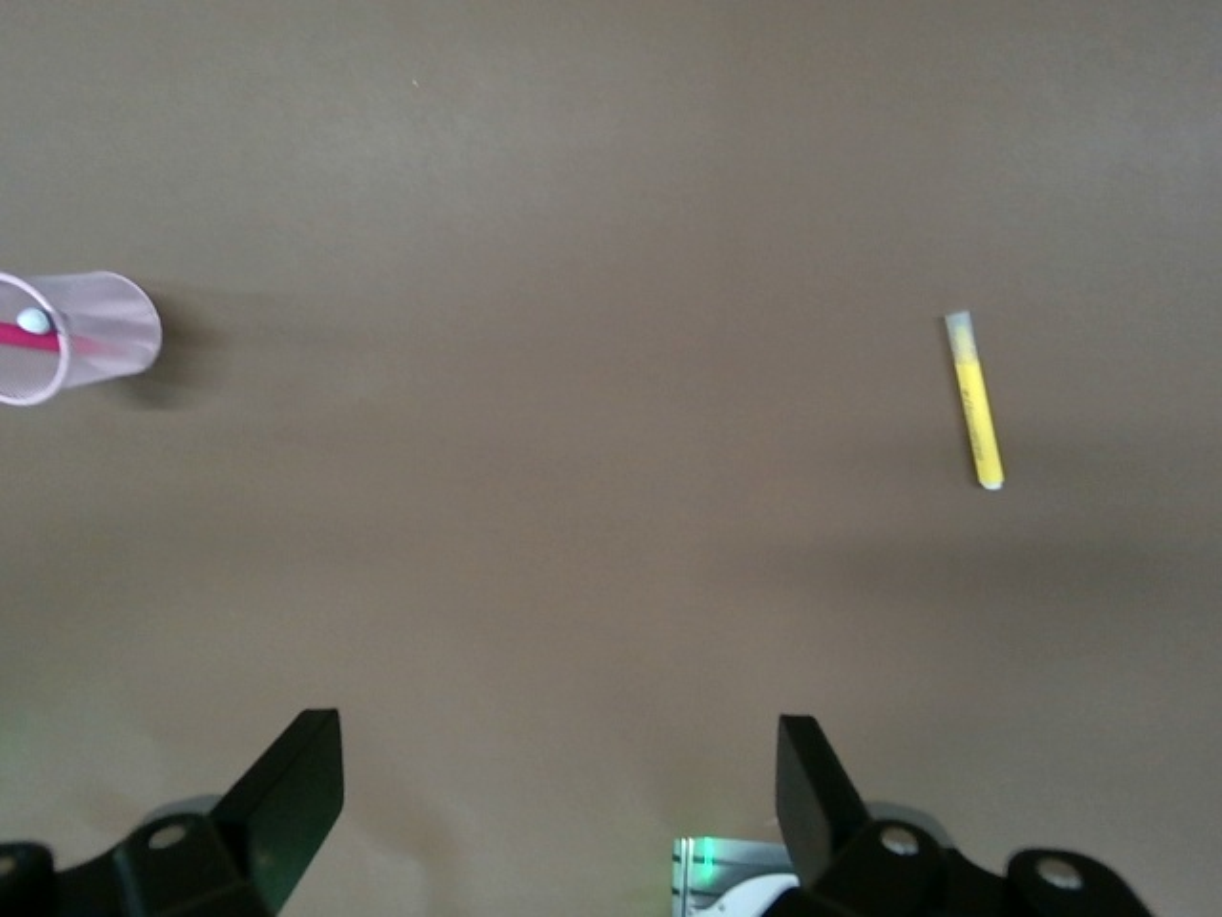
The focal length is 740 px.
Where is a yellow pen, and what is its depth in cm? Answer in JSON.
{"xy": [969, 373], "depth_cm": 52.1}
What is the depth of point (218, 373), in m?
0.591
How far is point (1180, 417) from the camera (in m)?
0.518
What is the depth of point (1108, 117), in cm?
47.4
